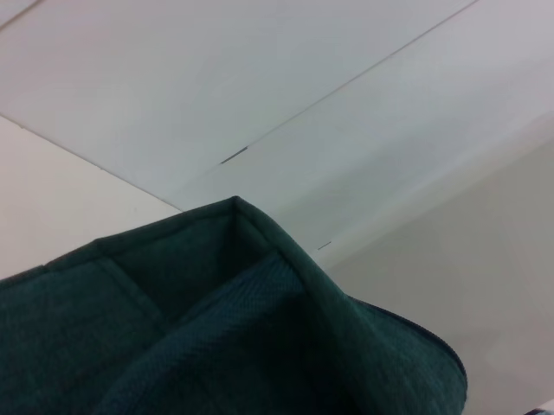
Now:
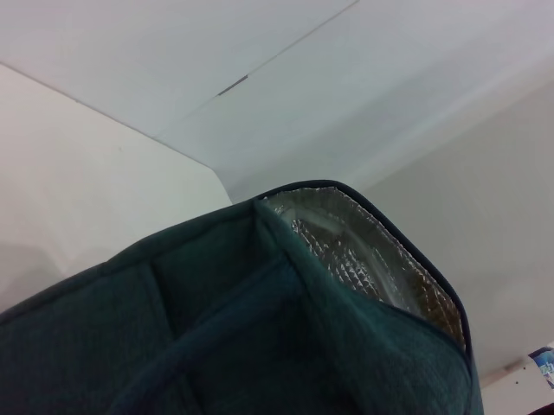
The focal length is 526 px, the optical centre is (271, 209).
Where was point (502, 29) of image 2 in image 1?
[475, 108]
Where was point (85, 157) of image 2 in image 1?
[107, 214]
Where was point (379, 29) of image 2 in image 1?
[362, 109]
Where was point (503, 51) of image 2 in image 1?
[479, 126]
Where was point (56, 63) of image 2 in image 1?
[88, 137]
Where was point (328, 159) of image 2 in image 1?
[322, 221]
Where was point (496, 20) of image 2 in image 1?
[468, 100]
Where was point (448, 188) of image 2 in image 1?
[438, 251]
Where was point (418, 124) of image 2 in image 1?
[405, 190]
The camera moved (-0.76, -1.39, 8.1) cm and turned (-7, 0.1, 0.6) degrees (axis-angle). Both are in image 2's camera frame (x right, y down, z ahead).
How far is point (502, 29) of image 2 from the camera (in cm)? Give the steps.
In image 1: (475, 108)
Lens distortion: small
Without the rotation = (475, 108) rotated by (7, -0.1, -0.6) degrees = (479, 37)
Shift in x = 479 − 502 = -23 px
Pixels from centre = 479 − 271 = 208 px
Depth = (focal length × move right − pixels from centre × move ahead) ÷ shift = (526 × (-0.76) − 208 × 8.1) ÷ (-23) = (-399.76 − 1684.8) ÷ (-23) = -2084.56 ÷ (-23) = 90.6 cm
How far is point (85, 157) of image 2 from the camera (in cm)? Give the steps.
In image 1: (107, 214)
Lens distortion: small
Without the rotation = (107, 214) rotated by (7, -0.1, -0.6) degrees = (105, 151)
Shift in x = 105 − 85 = 20 px
Pixels from centre = 105 − 271 = -166 px
Depth = (focal length × move right − pixels from centre × move ahead) ÷ shift = (526 × (-0.76) − (-166) × 8.1) ÷ 20 = (-399.76 − (-1344.6)) ÷ 20 = 944.84 ÷ 20 = 47.2 cm
